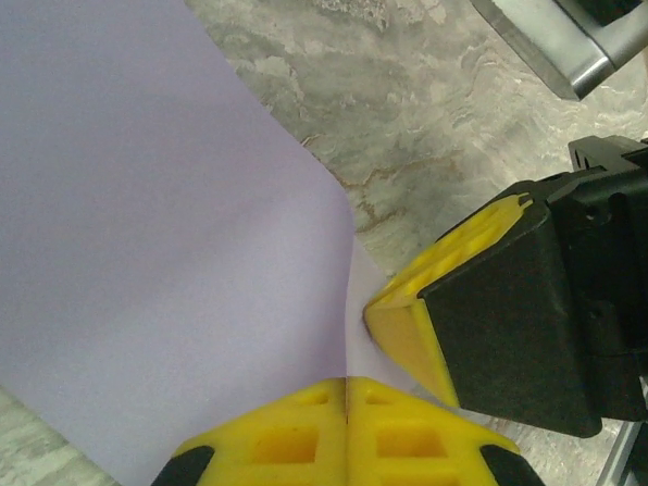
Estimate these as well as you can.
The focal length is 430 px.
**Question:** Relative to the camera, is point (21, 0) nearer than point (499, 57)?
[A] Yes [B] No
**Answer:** A

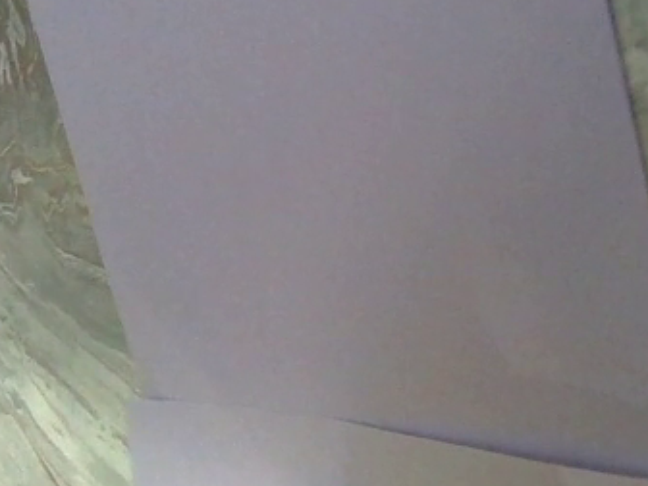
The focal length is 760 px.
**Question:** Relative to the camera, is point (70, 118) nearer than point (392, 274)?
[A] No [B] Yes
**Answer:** A

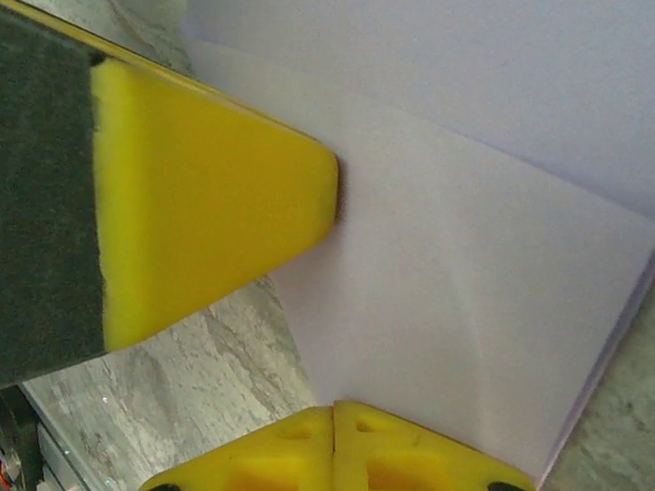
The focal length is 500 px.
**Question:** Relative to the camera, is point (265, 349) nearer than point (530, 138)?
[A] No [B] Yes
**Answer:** A

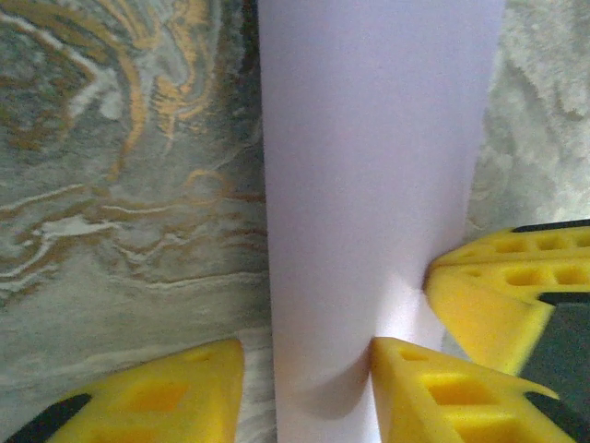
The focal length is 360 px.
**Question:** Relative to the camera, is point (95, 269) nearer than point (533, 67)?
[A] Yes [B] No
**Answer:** A

